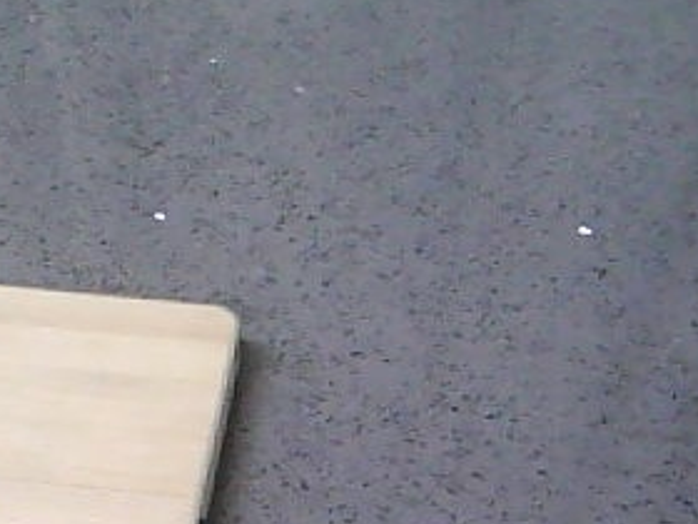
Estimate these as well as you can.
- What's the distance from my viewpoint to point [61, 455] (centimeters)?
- 32.5 cm, roughly.
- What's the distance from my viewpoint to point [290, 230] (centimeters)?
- 43.6 cm, roughly.
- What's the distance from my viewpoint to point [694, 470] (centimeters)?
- 35.6 cm, roughly.
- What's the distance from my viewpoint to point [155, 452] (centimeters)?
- 32.7 cm, roughly.
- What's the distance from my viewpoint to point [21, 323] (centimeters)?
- 36.5 cm, roughly.
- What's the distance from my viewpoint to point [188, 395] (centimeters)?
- 34.4 cm, roughly.
